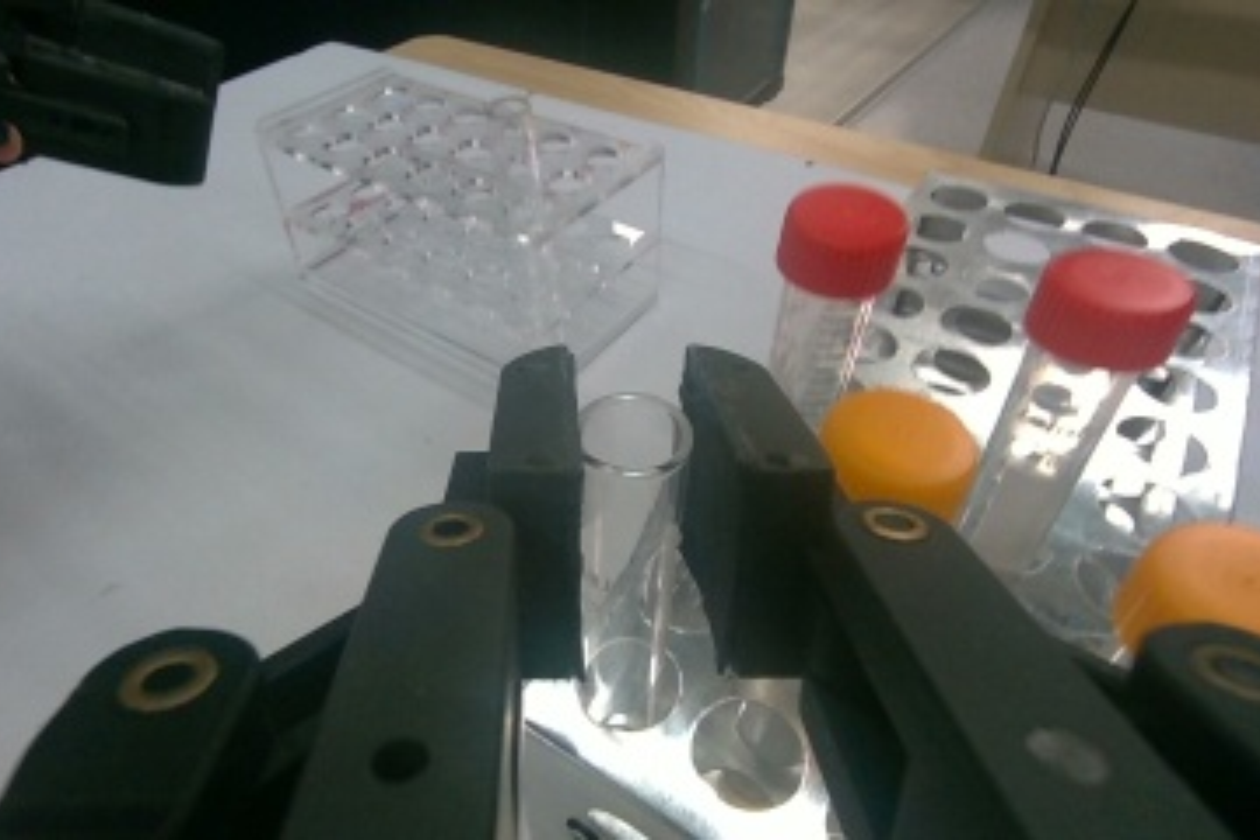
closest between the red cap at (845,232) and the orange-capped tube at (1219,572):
the orange-capped tube
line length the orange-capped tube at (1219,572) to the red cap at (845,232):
3 in
